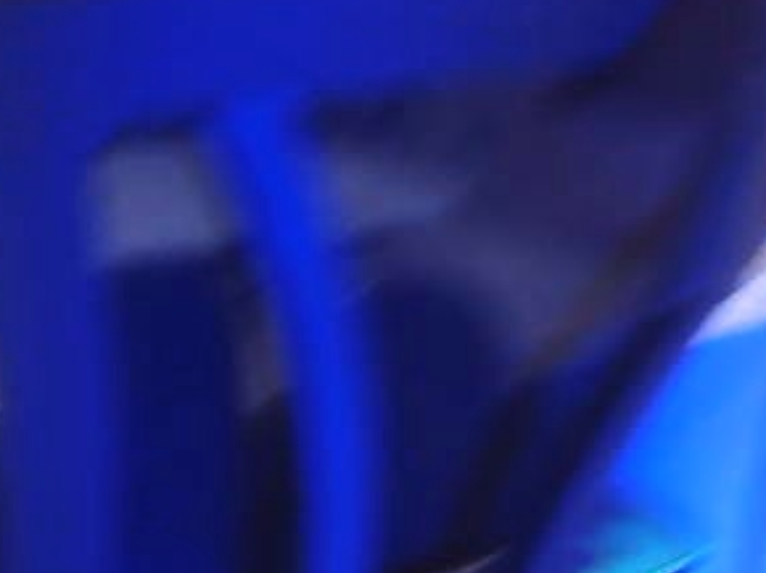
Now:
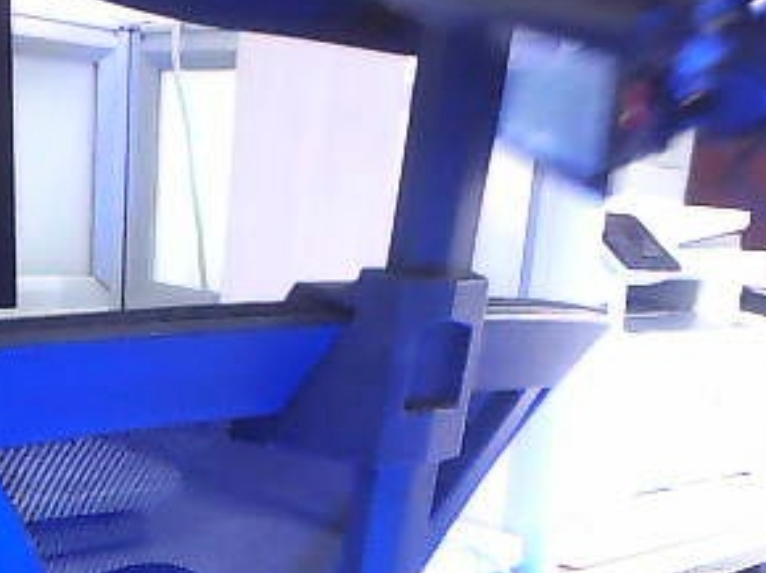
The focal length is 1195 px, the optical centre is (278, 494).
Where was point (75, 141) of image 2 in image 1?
out of view
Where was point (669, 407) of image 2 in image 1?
out of view
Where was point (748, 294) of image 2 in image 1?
out of view
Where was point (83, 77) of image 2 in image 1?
out of view
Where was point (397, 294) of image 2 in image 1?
out of view
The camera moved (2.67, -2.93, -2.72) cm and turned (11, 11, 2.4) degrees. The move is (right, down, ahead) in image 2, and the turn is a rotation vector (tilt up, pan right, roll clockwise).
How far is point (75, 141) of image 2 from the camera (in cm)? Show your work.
In image 1: out of view, so can't triangulate
Depth by eye ≈ 143.3 cm
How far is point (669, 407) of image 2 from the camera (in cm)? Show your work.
In image 1: out of view, so can't triangulate
Depth by eye ≈ 125.6 cm
